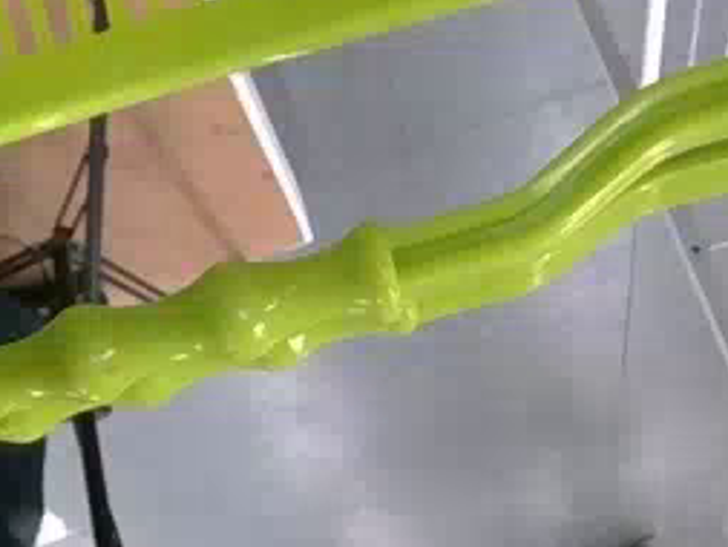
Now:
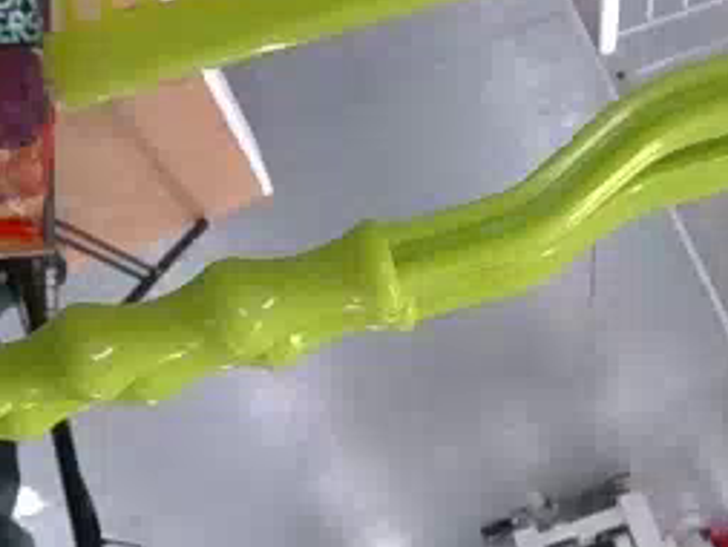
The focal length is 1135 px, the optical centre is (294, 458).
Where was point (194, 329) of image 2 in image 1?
moved
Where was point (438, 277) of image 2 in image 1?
moved
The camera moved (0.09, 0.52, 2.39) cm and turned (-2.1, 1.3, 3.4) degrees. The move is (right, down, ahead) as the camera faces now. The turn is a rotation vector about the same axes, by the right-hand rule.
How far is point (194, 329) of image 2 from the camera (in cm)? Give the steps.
Match in image 1: it moved, so can't triangulate
Estimated depth ≈ 15.8 cm
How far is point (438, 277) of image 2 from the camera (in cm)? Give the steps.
Match in image 1: it moved, so can't triangulate
Estimated depth ≈ 16.2 cm
